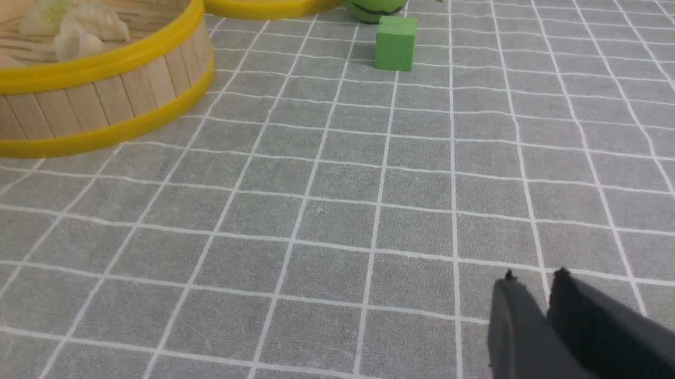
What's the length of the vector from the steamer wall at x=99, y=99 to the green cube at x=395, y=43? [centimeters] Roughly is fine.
24 cm
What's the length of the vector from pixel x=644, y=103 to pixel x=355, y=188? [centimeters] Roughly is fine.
27 cm
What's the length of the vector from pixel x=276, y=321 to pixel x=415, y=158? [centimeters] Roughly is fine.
16 cm
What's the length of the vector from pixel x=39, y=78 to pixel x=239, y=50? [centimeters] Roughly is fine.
20 cm
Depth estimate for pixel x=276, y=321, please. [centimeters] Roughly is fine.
25 cm
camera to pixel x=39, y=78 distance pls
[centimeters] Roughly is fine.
31 cm
